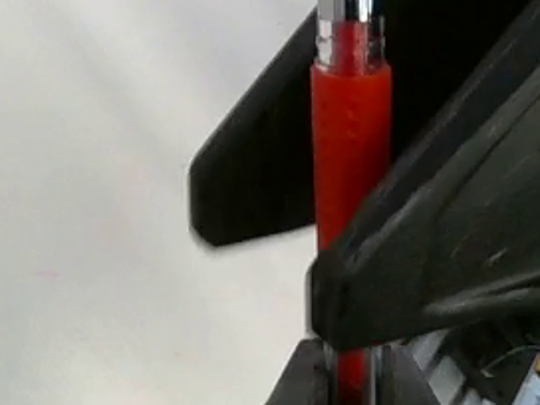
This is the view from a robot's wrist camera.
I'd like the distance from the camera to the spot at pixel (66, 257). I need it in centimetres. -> I'd estimate 38.4 cm.
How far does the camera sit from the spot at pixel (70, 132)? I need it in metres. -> Roughly 0.419 m from the viewpoint.
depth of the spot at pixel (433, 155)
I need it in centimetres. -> 9.1 cm or so.
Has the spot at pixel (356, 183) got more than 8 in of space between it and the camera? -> No
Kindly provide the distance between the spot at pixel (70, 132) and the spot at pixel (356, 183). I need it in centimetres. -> Best guess: 33.7 cm.
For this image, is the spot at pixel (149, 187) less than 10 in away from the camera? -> No
